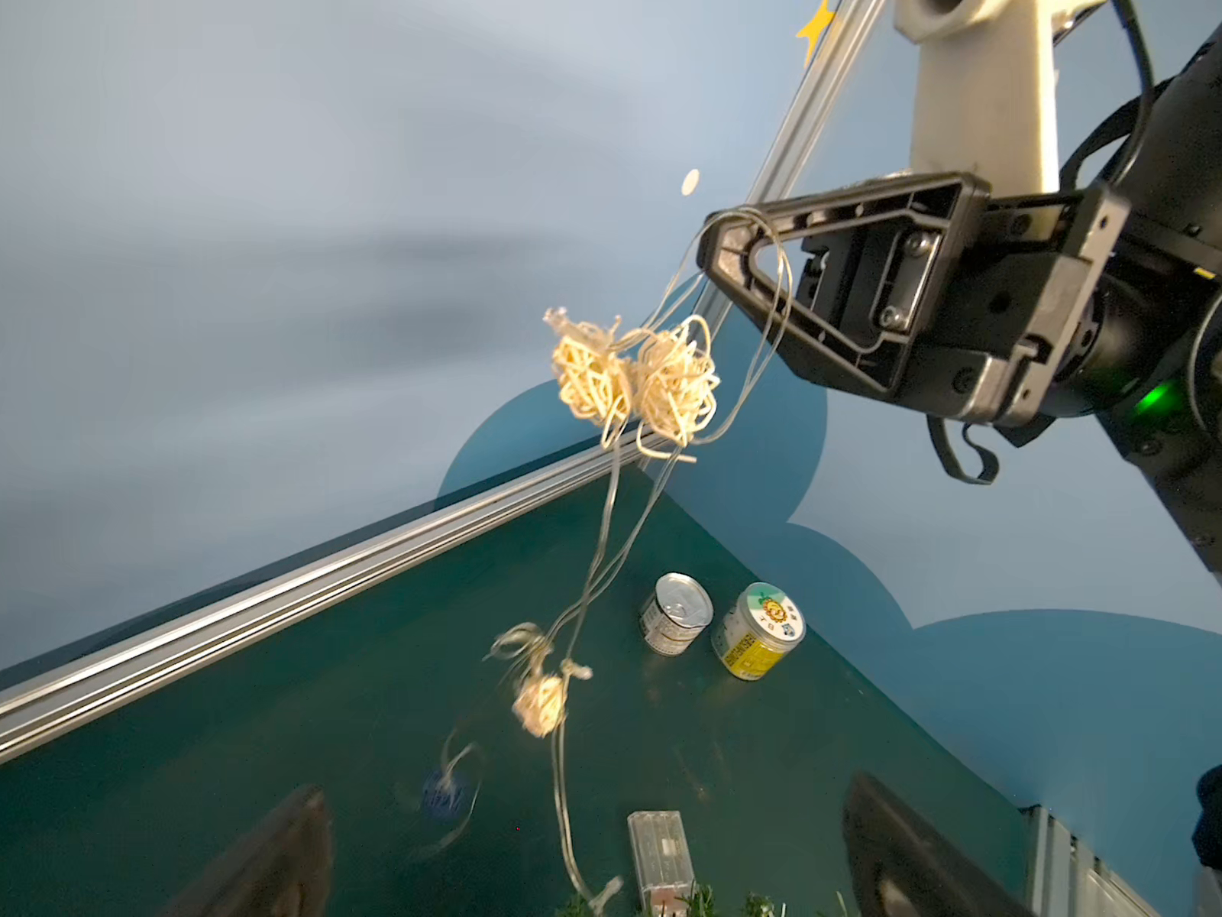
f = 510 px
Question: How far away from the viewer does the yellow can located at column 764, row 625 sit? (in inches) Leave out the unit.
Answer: 23.6

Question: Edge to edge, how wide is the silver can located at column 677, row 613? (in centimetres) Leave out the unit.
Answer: 9.0

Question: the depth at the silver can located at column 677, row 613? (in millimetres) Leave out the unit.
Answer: 597

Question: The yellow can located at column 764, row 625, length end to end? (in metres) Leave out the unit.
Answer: 0.109

